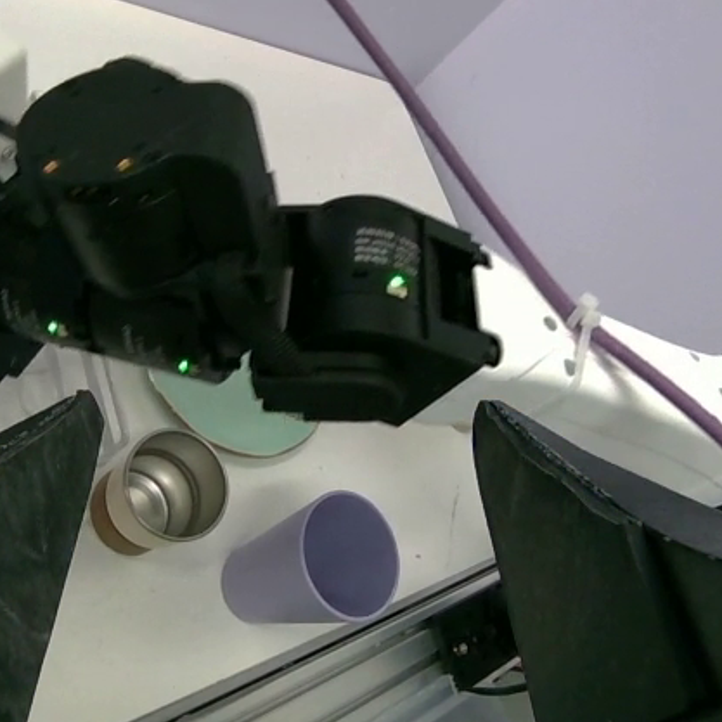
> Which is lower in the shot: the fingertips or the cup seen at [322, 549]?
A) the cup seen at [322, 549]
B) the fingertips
A
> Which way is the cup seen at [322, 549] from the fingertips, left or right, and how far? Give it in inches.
Right 0.5 inches.
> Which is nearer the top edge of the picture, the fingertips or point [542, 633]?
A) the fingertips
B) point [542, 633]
A
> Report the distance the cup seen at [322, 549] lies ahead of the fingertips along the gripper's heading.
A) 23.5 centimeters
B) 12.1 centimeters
B
